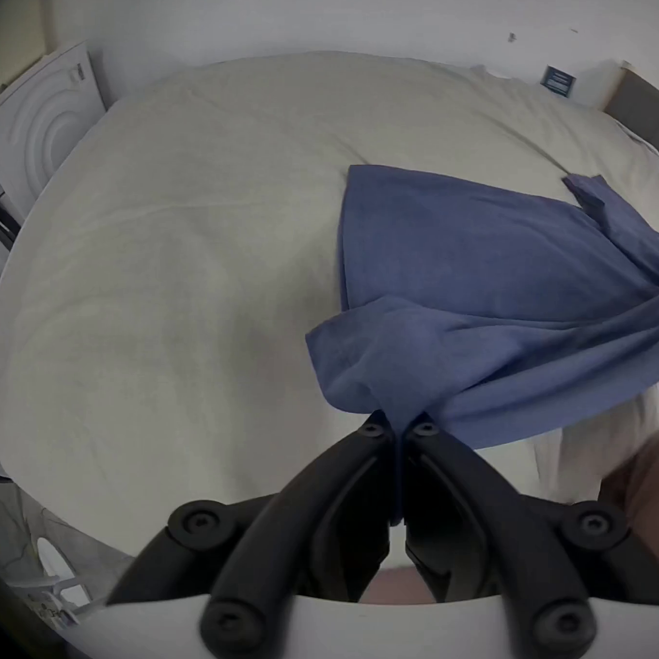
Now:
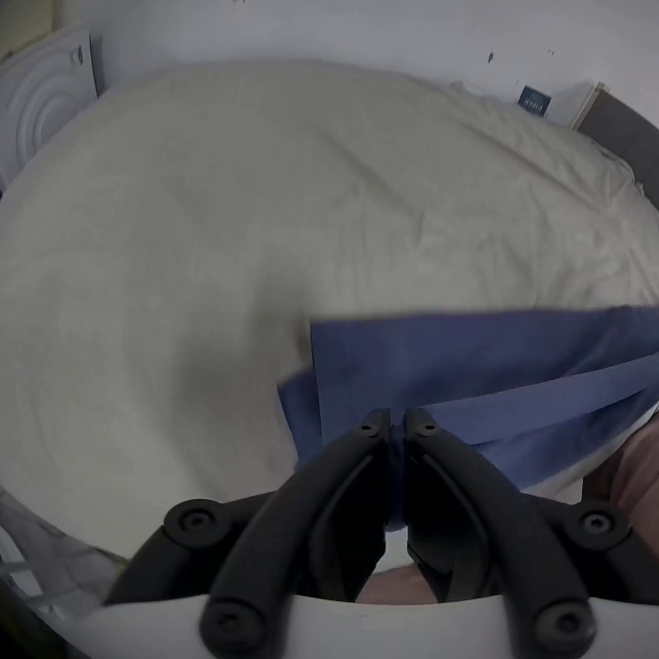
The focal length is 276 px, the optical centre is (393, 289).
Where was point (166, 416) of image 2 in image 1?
[232, 456]
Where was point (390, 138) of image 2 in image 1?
[417, 147]
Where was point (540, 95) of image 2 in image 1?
[563, 75]
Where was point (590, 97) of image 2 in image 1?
[615, 76]
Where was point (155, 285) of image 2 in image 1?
[202, 332]
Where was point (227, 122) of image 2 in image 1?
[246, 140]
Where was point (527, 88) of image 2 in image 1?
[550, 69]
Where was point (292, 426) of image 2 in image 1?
hidden
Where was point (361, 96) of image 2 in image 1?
[381, 94]
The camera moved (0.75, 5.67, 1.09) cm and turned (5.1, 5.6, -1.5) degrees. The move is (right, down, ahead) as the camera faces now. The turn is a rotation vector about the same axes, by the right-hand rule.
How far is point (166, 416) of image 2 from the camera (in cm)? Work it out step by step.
In image 1: (232, 456)
Lens distortion: too large to triangulate
Depth by eye: about 13.5 cm
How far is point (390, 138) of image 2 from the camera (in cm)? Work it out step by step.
In image 1: (417, 147)
Lens distortion: too large to triangulate
Depth by eye: about 40.0 cm
